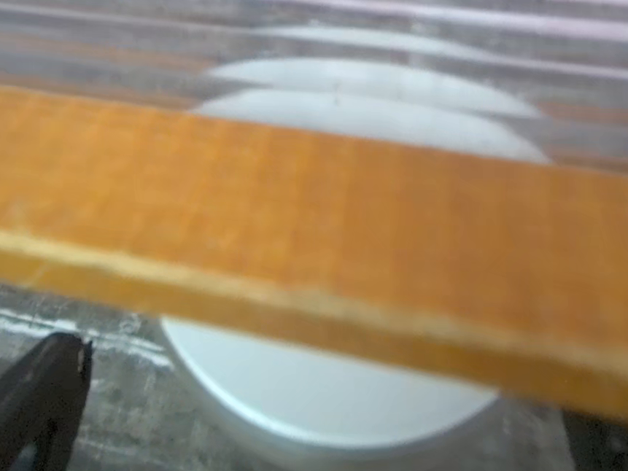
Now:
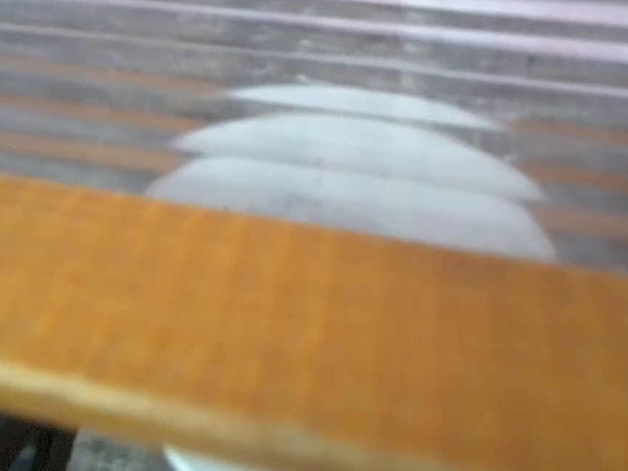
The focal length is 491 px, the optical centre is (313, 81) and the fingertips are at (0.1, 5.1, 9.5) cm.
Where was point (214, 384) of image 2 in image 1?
[246, 258]
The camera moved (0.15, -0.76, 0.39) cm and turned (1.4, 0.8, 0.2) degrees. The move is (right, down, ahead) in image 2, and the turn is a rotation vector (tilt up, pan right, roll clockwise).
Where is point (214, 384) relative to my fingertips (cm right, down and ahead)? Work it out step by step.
Match in image 1: (246, 258)
Lens distortion: small
Corrected for the turn = (246, 258) rotated by (-1.4, -0.8, -0.2) degrees = (239, 272)
Parallax in y = 272 − 384 = -112 px
Pixels from centre = 272 − 81 = 191 px
Depth = (focal length × move down − pixels from centre × move ahead) ÷ parallax = (491 × (-0.76) − 191 × 0.39) ÷ (-112) = (-373.16 − 74.49) ÷ (-112) = -447.65 ÷ (-112) = 4.0 cm
Right of the camera ≈ -0.8 cm
Down from the camera ≈ 2.3 cm
From the fingertips = (right, down, depth) − fingertips = (-0.8, 2.3, 4.0) − (0.1, 5.1, 9.5) = (-0.9, -2.8, -5.5) cm
Between the fingers? no
